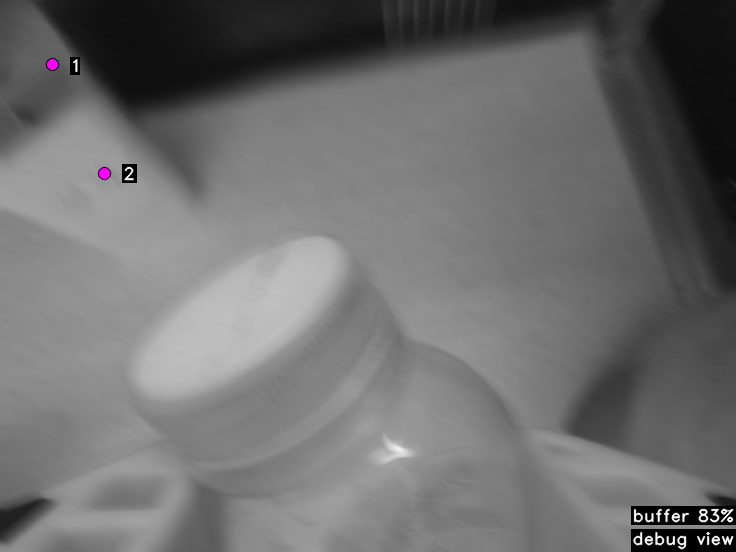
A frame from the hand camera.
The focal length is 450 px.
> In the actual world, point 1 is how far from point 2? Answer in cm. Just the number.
8.5
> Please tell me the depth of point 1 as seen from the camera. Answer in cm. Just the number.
33.7
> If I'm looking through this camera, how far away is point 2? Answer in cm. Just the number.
38.1
